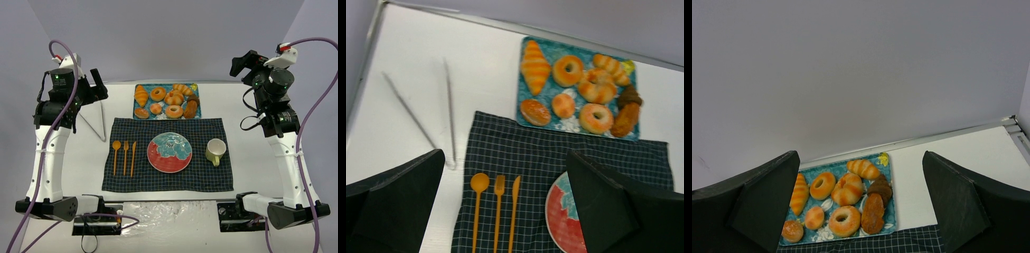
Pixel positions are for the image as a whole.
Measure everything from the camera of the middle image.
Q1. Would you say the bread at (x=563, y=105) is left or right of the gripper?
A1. right

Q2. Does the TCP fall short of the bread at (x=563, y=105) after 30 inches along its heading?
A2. no

